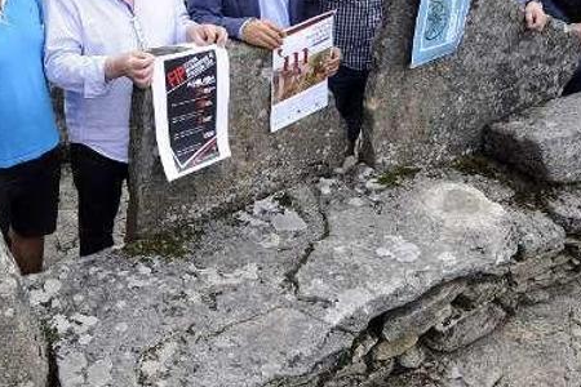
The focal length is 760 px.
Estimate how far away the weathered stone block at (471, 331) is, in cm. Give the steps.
Edge pixels: (430, 349), (504, 309)
Real size ≈ 39.8 cm
Size in pixels = √((504 - 430)² + (349 - 309)²) = 84 px
Distance from the camera = focal length · real size / size in pixels = 760 · 39.8 / 84 = 360.1 cm
